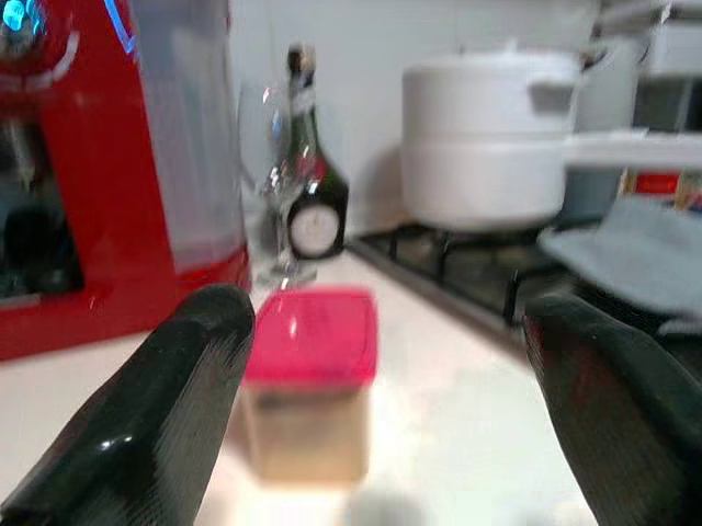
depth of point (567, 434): 8.4 centimetres
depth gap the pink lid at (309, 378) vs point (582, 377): 10.8 centimetres
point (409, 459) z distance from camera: 22.8 centimetres
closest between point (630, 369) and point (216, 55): point (630, 369)
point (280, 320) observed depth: 23.1 centimetres
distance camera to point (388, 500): 20.4 centimetres
